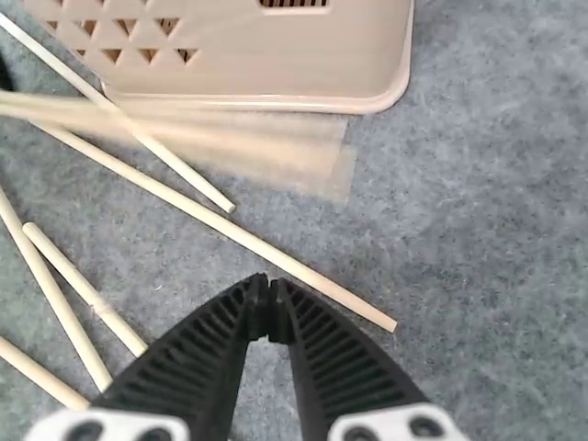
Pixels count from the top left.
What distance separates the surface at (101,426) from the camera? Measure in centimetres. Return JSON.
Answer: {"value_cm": 7.2}
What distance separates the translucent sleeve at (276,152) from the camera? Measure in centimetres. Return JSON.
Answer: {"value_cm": 17.8}
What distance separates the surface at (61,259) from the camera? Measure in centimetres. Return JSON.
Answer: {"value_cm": 17.7}
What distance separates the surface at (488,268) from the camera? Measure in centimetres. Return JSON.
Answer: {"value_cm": 15.1}
